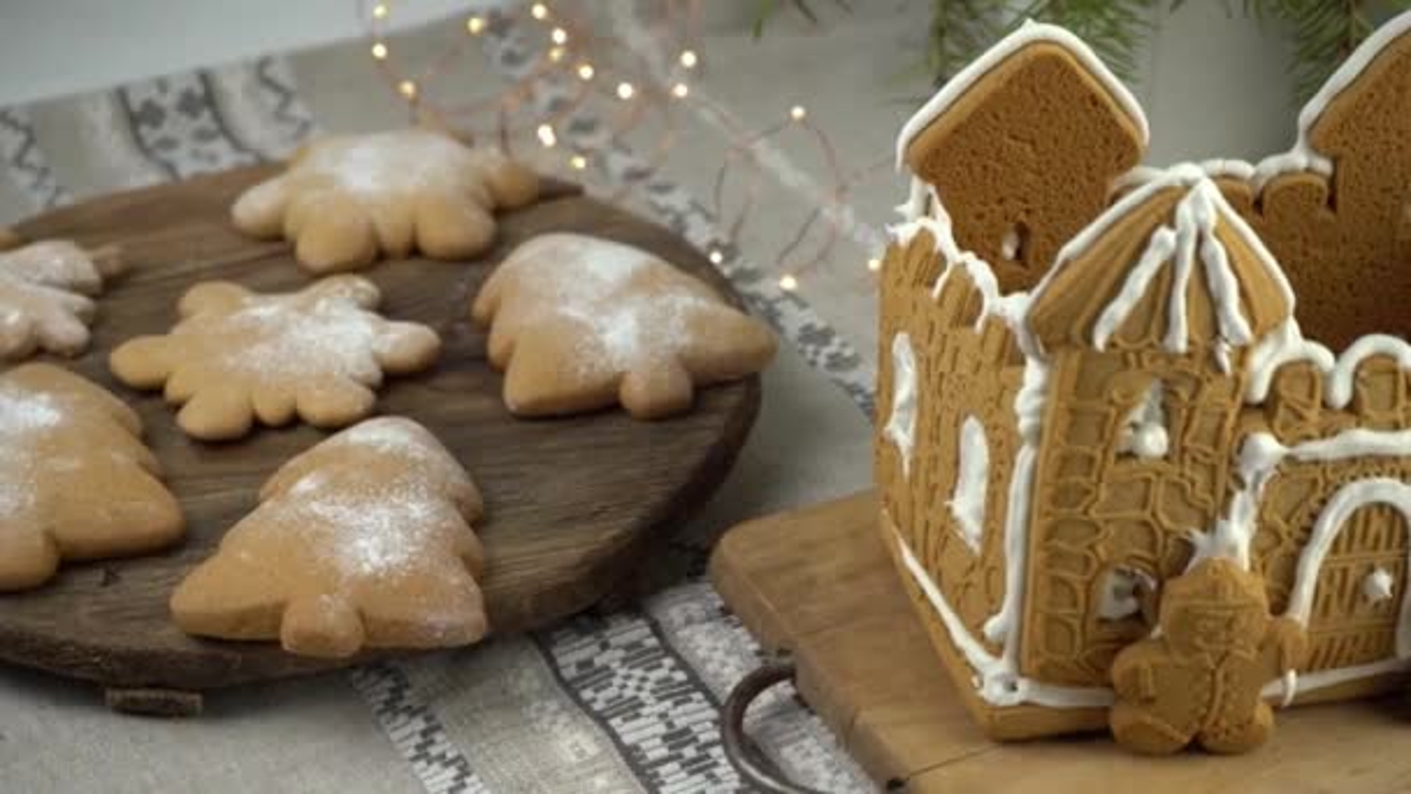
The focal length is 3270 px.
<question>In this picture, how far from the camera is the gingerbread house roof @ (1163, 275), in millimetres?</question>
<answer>756mm</answer>
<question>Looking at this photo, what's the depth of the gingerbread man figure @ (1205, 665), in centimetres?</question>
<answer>80.5cm</answer>
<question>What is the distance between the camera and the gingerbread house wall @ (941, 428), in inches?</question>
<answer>32.8in</answer>
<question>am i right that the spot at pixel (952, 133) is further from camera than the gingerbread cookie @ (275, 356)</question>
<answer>no</answer>
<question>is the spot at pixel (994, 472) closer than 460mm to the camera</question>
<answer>no</answer>
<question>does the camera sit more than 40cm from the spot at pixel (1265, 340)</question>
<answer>yes</answer>
